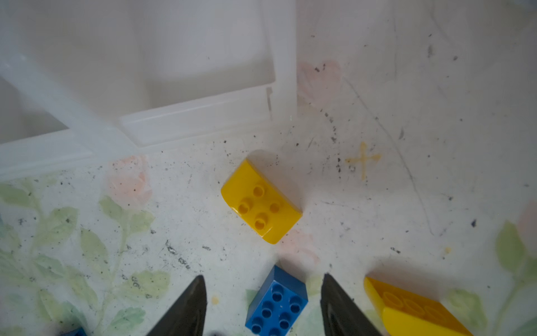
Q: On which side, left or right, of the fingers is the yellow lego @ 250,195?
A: left
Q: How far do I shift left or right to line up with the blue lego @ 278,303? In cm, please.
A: right by 1.1cm
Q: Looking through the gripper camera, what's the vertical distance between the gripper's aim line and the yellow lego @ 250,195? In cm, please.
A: up by 1.4cm
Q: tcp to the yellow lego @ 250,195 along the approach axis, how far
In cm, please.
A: 5.5cm
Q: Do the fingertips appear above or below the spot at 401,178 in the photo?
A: below
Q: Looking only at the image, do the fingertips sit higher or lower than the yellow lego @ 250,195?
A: lower
